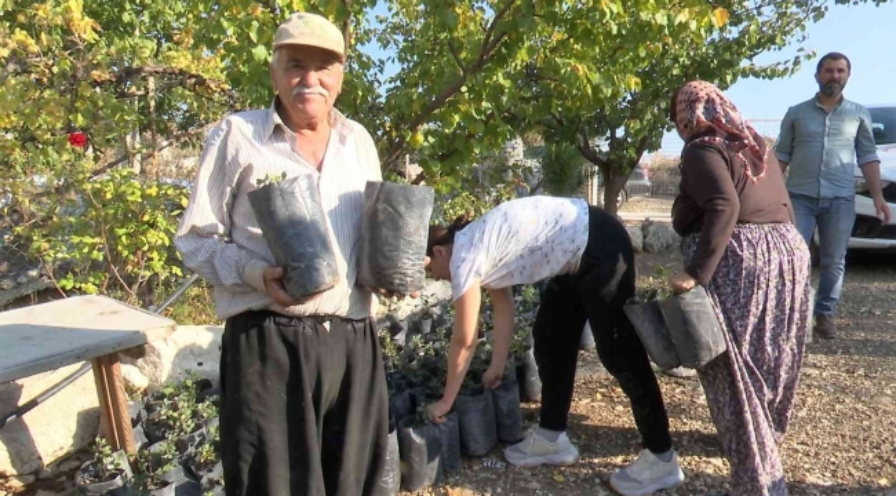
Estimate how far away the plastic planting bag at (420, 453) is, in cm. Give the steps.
Endpoints: (419, 425), (423, 488)
Real span ≈ 25.6 cm
Apparent span = sqrt((423 - 419)^2 + (488 - 425)^2) = 63 px
Focal length ≈ 660 px
Distance from the camera = focal length * real span / apparent span = 660 * 25.6 / 63 = 268.2 cm
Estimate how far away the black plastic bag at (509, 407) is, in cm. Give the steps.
Endpoints: (503, 380), (512, 443)
Real span ≈ 28.7 cm
Apparent span = sqrt((512 - 503)^2 + (443 - 380)^2) = 64 px
Distance from the camera = focal length * real span / apparent span = 660 * 28.7 / 64 = 296.0 cm
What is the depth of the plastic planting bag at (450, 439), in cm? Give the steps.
Endpoints: (448, 414), (452, 473)
Real span ≈ 24.6 cm
Apparent span = sqrt((452 - 448)^2 + (473 - 414)^2) = 59 px
Distance from the camera = focal length * real span / apparent span = 660 * 24.6 / 59 = 275.2 cm
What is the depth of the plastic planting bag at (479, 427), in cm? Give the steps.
Endpoints: (471, 394), (482, 456)
Real span ≈ 27.3 cm
Apparent span = sqrt((482 - 471)^2 + (456 - 394)^2) = 63 px
Distance from the camera = focal length * real span / apparent span = 660 * 27.3 / 63 = 286.0 cm
